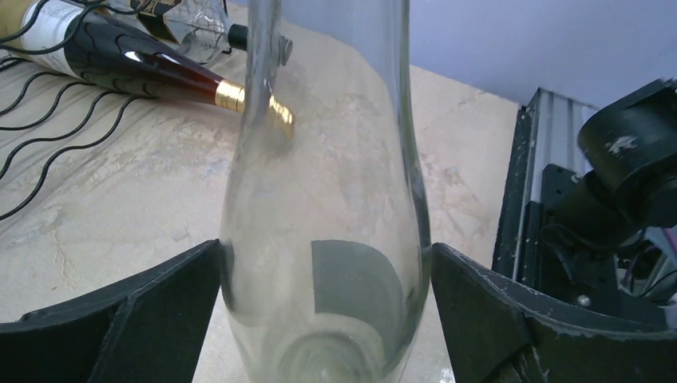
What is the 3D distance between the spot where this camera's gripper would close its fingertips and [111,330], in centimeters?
8.5

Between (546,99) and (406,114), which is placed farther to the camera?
(546,99)

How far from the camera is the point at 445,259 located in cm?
12.7

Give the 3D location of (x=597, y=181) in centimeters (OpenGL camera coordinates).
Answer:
(21.8, 1.0, -29.2)

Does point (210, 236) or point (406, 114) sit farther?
point (406, 114)

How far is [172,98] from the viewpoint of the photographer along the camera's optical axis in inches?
15.06

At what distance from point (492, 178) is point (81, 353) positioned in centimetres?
40.8

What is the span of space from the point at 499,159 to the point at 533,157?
50mm

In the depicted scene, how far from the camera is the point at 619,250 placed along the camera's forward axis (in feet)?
1.042

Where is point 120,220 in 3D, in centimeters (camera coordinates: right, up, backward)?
(-19.2, -2.4, -29.5)

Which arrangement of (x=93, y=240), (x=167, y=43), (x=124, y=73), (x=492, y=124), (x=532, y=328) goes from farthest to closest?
(x=492, y=124) > (x=167, y=43) > (x=124, y=73) > (x=93, y=240) > (x=532, y=328)

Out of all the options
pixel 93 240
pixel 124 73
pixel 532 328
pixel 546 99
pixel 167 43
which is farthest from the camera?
pixel 546 99

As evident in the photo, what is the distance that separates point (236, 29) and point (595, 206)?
42.3 centimetres

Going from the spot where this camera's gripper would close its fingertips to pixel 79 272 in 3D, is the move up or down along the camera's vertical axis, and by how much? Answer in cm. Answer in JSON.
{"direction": "down", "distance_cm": 3.6}

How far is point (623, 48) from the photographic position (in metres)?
0.470

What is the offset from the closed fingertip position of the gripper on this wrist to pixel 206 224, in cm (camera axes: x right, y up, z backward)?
(-11.4, -0.4, -15.7)

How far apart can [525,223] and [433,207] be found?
10.0cm

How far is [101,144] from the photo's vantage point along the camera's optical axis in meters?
0.347

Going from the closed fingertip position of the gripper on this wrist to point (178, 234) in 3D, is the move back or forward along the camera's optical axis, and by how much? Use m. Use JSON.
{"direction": "forward", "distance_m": 0.146}

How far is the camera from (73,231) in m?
0.281

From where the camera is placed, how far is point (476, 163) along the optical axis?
416mm

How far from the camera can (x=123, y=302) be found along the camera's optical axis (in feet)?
0.266

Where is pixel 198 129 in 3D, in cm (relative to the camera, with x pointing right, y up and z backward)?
(-16.2, 7.1, -38.3)

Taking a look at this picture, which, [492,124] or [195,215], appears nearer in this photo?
[195,215]

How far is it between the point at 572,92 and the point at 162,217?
0.595 meters

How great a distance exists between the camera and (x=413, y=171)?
40.7cm

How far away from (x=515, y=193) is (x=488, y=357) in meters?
0.343
